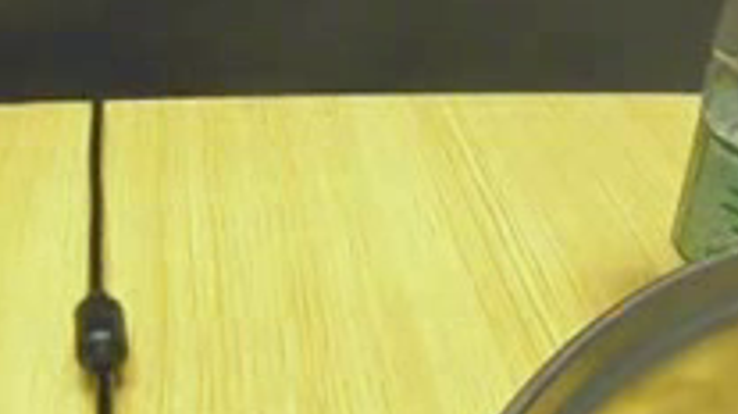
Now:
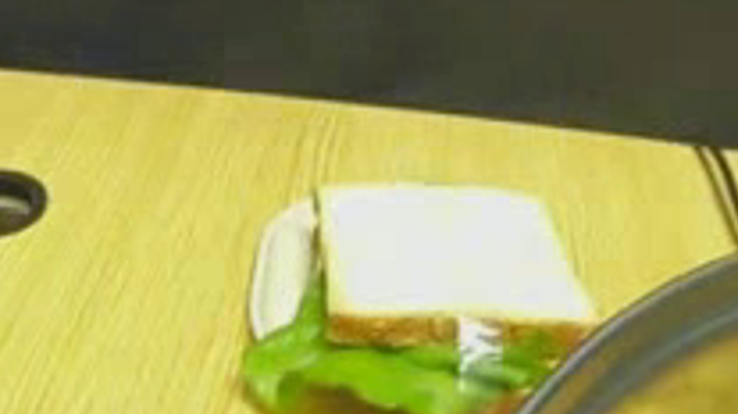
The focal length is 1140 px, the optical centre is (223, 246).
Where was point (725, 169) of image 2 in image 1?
[104, 120]
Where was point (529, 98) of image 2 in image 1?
out of view
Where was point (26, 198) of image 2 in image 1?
out of view
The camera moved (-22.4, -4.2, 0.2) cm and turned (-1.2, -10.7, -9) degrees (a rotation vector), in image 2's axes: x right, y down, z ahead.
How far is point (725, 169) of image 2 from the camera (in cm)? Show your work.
Match in image 1: (104, 120)
Lens distortion: too large to triangulate
Depth ≈ 62.4 cm
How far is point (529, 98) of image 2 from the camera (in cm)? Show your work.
Match in image 1: out of view, so can't triangulate
Depth ≈ 73.9 cm
